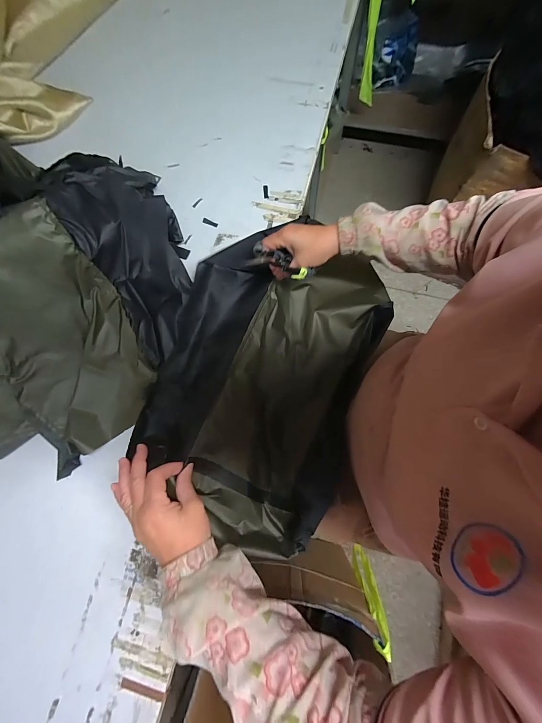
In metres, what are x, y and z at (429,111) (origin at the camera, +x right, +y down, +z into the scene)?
(0.792, -1.251, 1.418)

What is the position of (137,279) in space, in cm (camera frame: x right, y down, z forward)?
(-21.5, -13.3, 45.8)

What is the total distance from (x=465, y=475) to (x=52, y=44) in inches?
54.92

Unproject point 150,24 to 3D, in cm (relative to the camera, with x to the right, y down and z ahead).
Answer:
(-35.5, -99.0, 83.3)

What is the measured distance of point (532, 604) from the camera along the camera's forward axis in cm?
16.2

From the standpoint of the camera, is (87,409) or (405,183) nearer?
(87,409)

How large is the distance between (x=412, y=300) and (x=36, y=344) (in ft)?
4.38

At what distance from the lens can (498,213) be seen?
32.5 centimetres

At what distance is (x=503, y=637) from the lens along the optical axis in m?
0.18

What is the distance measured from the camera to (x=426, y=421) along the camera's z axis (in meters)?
0.28

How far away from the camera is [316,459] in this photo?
451 millimetres

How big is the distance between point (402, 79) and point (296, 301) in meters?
1.68

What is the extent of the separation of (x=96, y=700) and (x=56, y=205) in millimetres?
677

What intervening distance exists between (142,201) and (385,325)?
463 mm

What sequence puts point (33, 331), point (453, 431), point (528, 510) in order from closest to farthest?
point (528, 510) → point (453, 431) → point (33, 331)

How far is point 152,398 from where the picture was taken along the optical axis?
44.6cm

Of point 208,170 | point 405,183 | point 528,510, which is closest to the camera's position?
point 528,510

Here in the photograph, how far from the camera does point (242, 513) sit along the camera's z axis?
428 mm

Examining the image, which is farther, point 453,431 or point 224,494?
point 224,494

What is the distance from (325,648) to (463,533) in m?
0.19

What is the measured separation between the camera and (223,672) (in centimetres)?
25.2

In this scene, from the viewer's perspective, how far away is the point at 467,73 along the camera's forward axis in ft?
4.32

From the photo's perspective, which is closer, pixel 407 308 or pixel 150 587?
pixel 150 587
